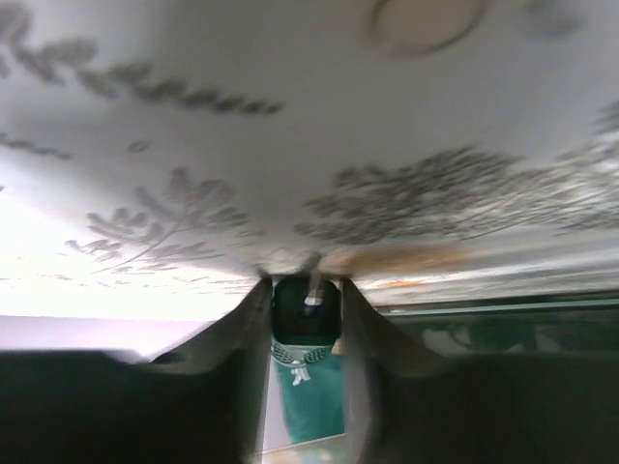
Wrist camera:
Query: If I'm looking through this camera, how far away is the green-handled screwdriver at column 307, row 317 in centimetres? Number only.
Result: 13.0
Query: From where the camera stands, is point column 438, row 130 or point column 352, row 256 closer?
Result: point column 438, row 130
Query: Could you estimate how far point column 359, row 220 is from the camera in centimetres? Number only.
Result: 7.2
